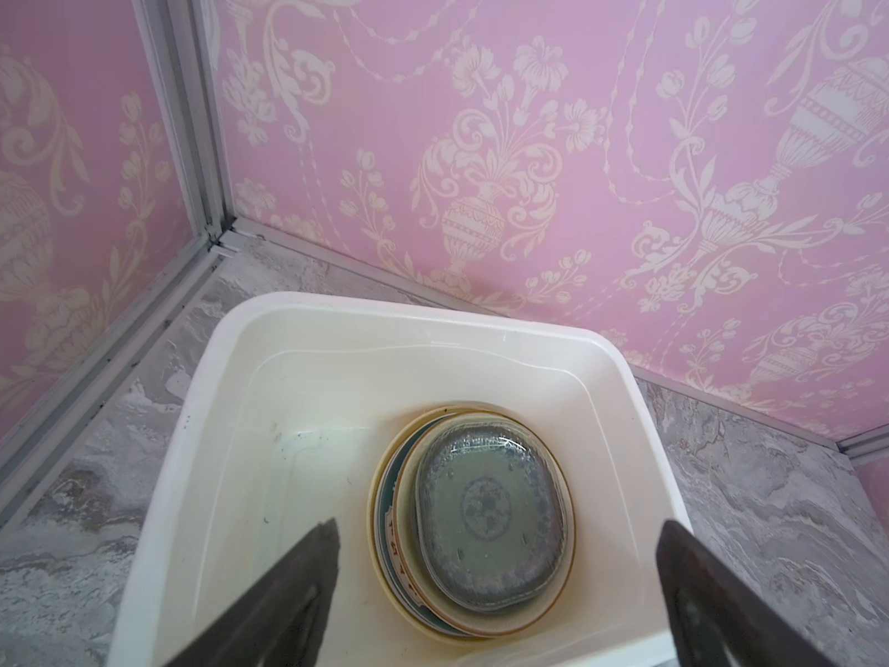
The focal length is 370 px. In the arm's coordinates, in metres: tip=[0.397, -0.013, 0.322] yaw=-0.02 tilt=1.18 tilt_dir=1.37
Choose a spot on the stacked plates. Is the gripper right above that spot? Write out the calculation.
Stacked plates: at (488, 514)
Spot straight below the gripper: (348, 618)
Gap right in the picture: about 0.106 m
Gap up in the picture: about 0.074 m
Picture right, in the arm's axes = (cos(yaw), sin(yaw)) = (cos(-0.02), sin(-0.02)) = (1.000, -0.020)
Picture up, in the arm's axes = (-sin(yaw), cos(yaw)) = (0.020, 1.000)
Move = gap right * picture right + gap up * picture up = 0.106 * (1.000, -0.020) + 0.074 * (0.020, 1.000) = (0.107, 0.072) m
Target = tip + move = (0.397, -0.013) + (0.107, 0.072) = (0.504, 0.059) m
Length of the move = sqrt(0.107^2 + 0.072^2) = 0.129 m
Lined up (within 0.02 m)? 0.129 >= 0.02, so no
